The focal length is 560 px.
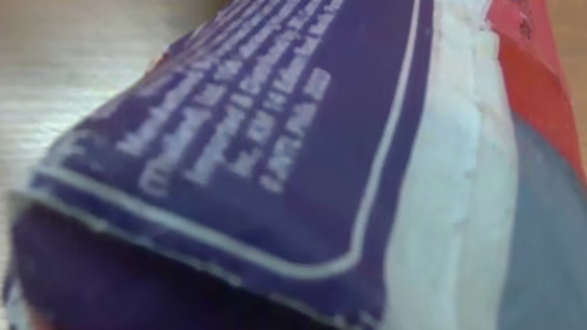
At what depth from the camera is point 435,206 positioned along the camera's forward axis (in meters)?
0.065

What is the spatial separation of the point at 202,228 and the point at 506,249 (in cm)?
3.7

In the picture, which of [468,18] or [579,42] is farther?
[579,42]

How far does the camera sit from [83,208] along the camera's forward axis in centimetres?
5.1

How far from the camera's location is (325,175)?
6.2cm

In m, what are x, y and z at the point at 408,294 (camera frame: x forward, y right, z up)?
(0.055, 0.011, -0.013)

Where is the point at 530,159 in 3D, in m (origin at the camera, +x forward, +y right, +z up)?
(0.081, 0.035, 0.001)

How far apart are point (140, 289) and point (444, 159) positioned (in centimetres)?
4.1

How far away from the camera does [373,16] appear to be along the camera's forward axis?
94mm

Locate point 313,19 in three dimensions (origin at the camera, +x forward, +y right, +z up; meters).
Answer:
(0.088, 0.003, 0.022)

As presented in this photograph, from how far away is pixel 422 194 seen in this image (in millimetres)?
65

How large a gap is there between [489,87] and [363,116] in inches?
1.15

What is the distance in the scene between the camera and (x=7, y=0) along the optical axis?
175 mm

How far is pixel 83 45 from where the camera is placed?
18.5 centimetres

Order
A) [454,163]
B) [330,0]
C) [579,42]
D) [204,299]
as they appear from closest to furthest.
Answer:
[204,299]
[454,163]
[330,0]
[579,42]

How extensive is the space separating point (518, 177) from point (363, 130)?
24 millimetres

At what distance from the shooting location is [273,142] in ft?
0.205

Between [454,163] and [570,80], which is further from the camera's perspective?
[570,80]

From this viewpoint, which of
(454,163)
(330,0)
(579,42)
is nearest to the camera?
(454,163)

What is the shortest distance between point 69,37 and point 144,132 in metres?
0.141

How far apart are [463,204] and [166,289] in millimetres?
37

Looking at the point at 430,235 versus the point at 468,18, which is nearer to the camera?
the point at 430,235

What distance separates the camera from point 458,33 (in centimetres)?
9.8
